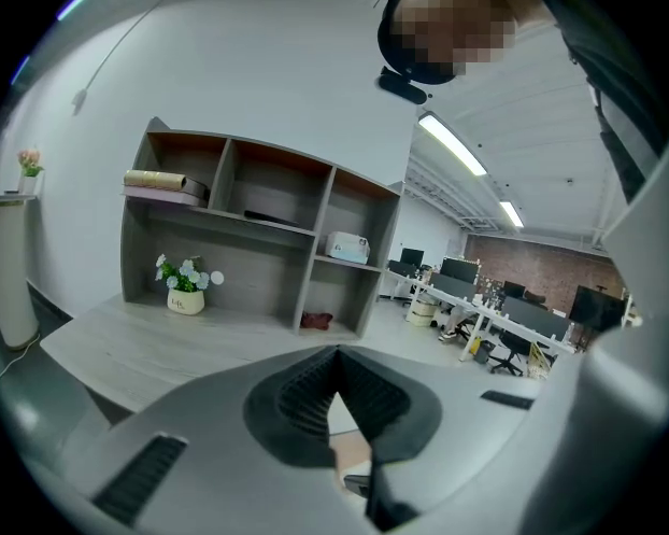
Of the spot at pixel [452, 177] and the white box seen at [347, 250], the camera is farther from the spot at pixel [452, 177].
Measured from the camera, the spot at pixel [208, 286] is 48.6cm away.
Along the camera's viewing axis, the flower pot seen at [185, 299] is 39.0cm out.
